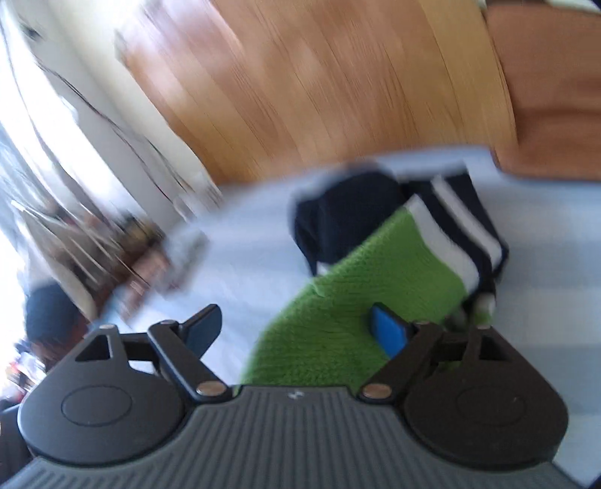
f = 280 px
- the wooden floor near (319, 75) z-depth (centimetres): 41.0
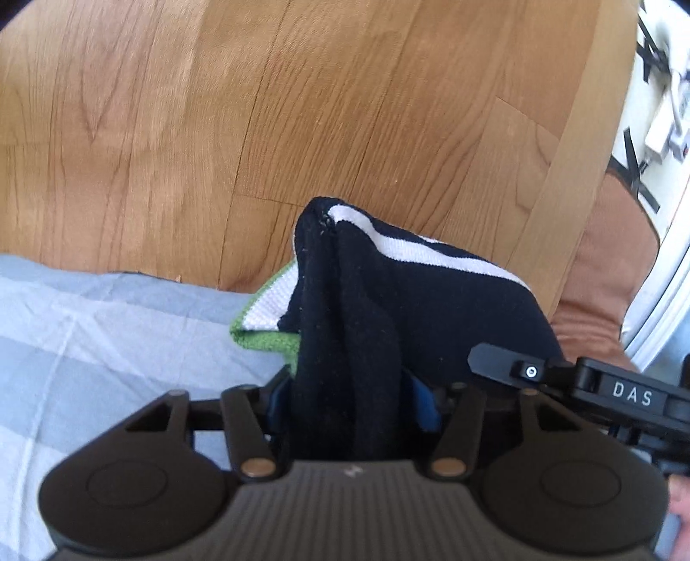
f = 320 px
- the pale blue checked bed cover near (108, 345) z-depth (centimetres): 15.2
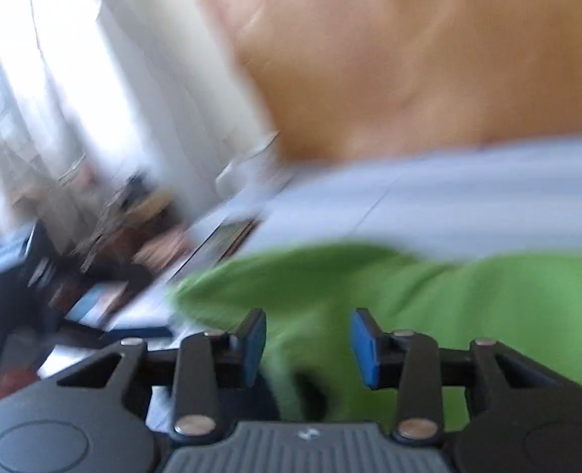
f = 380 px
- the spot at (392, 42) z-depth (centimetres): 43.9
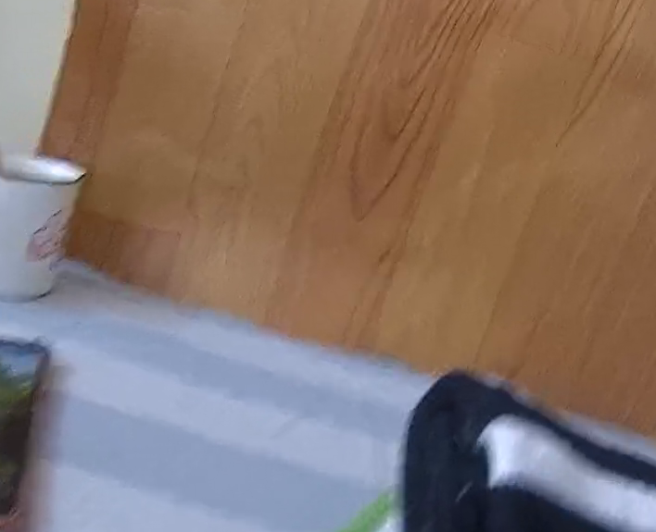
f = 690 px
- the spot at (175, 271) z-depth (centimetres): 55.6
